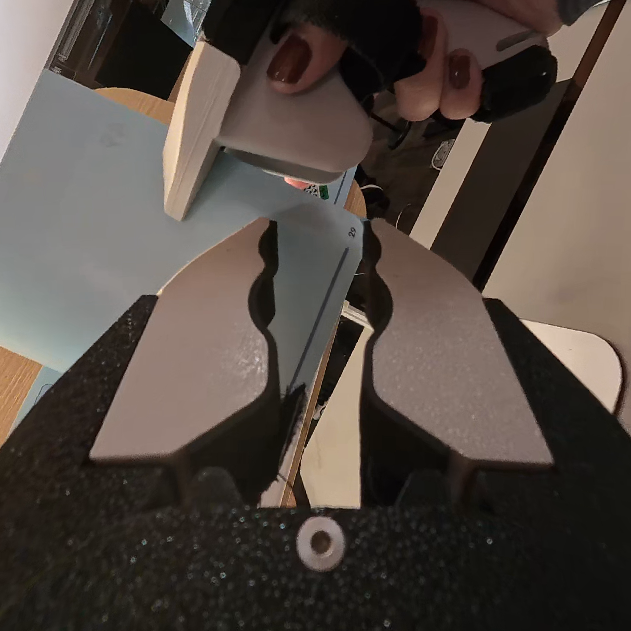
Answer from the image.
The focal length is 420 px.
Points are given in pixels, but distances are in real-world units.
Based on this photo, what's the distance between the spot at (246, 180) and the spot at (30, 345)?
About 9.8 cm.
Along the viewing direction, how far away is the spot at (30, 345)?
About 15.5 cm.
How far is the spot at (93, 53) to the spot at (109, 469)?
About 409.8 cm.
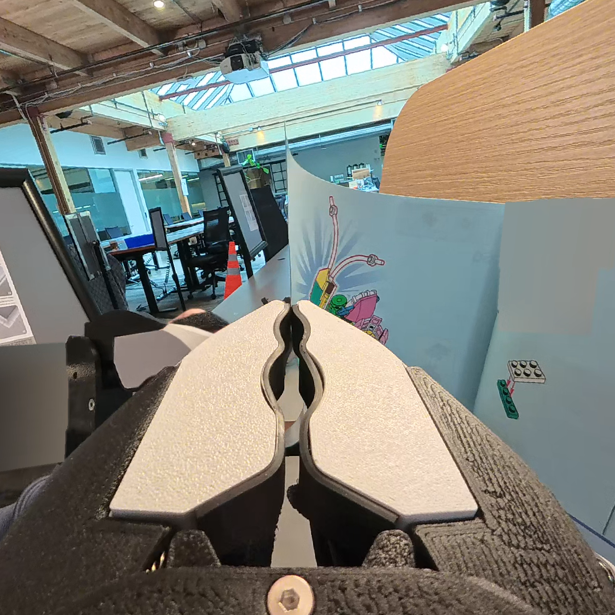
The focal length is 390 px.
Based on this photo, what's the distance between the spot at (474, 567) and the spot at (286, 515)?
About 39.5 cm.
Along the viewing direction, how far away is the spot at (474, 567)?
About 5.5 cm.
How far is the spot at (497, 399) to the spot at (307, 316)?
About 12.5 cm.
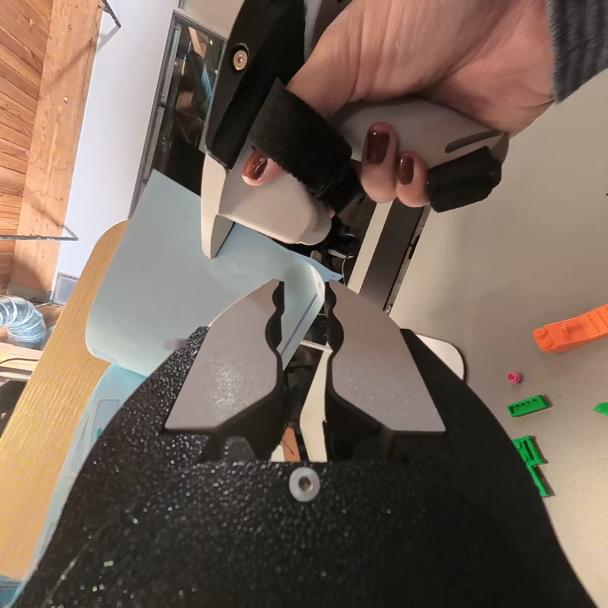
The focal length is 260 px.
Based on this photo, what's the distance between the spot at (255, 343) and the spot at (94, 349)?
About 15.7 cm.
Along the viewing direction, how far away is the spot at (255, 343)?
About 8.7 cm.
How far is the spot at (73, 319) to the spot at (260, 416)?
About 30.6 cm.
